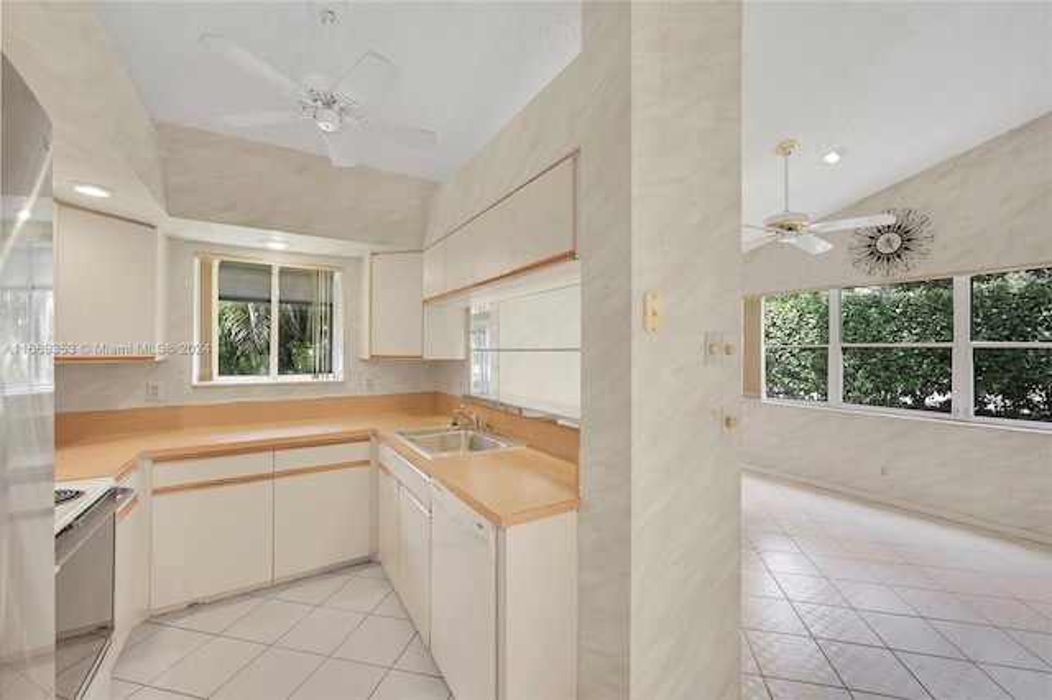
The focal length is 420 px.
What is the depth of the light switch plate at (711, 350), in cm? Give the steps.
Edges: (712, 331), (712, 365)
True size ≈ 12.9 cm
Size in the image = 365 - 331 = 34 px
Depth = focal length * true size / size in the image = 420 * 12.9 / 34 = 159.4 cm
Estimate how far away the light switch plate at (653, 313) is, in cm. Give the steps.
Edges: (653, 293), (652, 333)
True size ≈ 13.1 cm
Size in the image = sqrt((653 - 652)^2 + (333 - 293)^2) = 40 px
Depth = focal length * true size / size in the image = 420 * 13.1 / 40 = 137.6 cm
